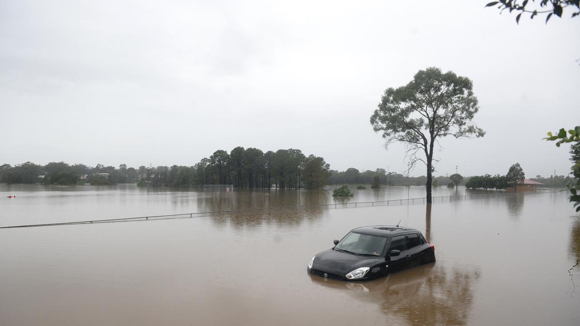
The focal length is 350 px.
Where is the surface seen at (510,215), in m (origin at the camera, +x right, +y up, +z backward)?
(16.76, -4.01, -26.86)

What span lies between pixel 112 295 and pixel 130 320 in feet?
5.97

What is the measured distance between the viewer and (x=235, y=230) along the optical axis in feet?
62.3

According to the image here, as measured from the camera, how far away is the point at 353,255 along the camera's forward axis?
32.3ft

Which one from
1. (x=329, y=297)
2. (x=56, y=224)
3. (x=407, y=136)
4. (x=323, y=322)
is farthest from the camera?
(x=407, y=136)

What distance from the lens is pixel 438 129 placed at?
36344 mm

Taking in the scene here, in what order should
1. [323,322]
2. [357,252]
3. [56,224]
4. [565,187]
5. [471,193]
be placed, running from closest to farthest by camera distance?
1. [565,187]
2. [323,322]
3. [357,252]
4. [56,224]
5. [471,193]

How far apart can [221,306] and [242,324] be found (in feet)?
3.68

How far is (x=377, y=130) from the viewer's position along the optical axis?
38.2m

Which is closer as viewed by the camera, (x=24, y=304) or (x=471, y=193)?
(x=24, y=304)

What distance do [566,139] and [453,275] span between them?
8.04m

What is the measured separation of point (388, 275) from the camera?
9.59 m

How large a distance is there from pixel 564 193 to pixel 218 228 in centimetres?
8574

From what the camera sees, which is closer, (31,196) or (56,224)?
(56,224)

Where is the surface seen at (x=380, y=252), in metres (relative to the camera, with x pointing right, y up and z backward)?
(2.49, -2.48, -9.77)

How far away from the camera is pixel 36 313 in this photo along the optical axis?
706cm

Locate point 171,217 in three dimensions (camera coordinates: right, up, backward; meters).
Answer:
(-8.37, -3.87, -25.11)

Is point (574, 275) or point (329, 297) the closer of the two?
point (329, 297)

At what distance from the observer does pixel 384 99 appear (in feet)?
122

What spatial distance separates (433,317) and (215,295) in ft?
15.4

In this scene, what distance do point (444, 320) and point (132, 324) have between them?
19.2 ft

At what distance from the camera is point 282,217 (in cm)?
2517

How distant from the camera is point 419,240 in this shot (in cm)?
1119
